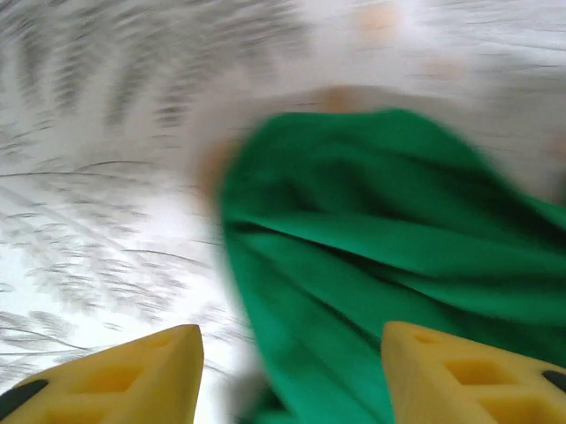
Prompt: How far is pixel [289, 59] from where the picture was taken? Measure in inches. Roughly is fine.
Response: I'd say 6 inches.

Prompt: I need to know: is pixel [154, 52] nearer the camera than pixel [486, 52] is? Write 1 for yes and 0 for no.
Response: 1

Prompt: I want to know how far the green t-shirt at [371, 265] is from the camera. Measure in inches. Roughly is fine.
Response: The depth is 6 inches.

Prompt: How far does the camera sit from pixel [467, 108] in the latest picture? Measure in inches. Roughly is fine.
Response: About 7 inches from the camera.

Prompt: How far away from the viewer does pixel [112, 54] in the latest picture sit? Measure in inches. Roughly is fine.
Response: It's 5 inches away.

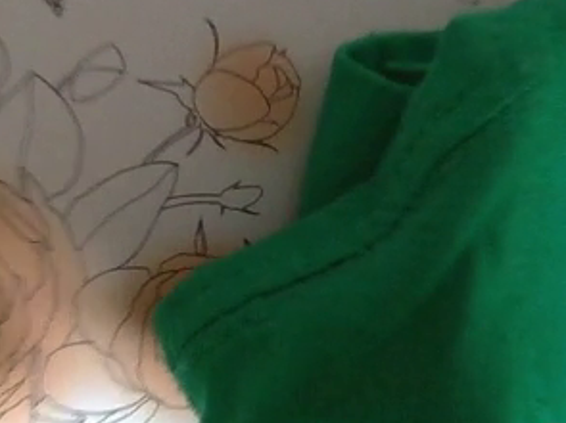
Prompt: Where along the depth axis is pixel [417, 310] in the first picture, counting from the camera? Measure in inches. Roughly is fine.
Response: About 6 inches.

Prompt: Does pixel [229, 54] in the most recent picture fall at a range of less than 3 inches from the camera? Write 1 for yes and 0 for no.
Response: 0

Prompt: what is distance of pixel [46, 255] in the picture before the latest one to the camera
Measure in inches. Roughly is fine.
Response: Looks like 6 inches.

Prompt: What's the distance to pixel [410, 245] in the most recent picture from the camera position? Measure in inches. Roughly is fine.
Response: 4 inches or so.

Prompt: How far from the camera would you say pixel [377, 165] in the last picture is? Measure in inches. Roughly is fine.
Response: It's 5 inches away.

